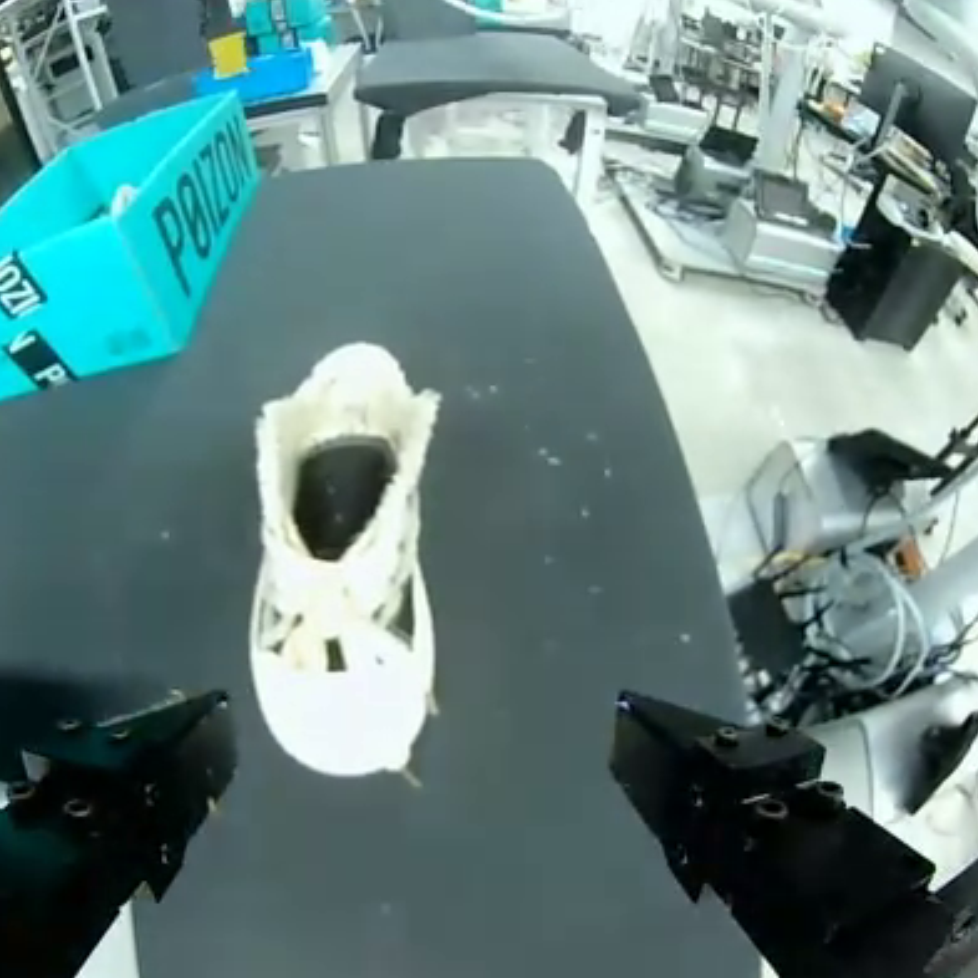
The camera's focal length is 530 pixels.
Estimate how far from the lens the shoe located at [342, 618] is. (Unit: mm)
Relative to the camera, the shoe located at [342, 618] sits at a depth of 230 mm.
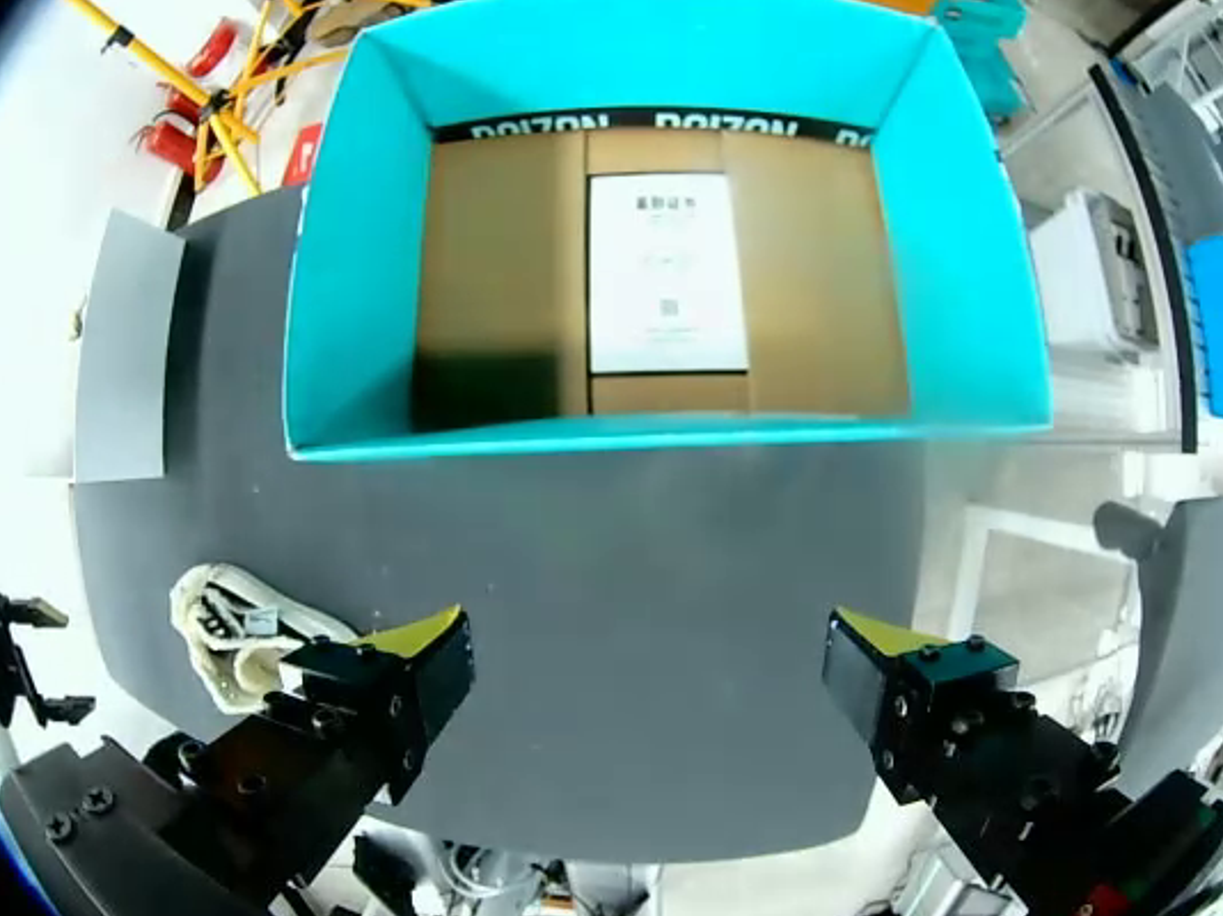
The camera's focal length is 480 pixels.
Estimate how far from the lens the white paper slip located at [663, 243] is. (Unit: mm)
Relative to the camera, the white paper slip located at [663, 243] sits at a depth of 344 mm.
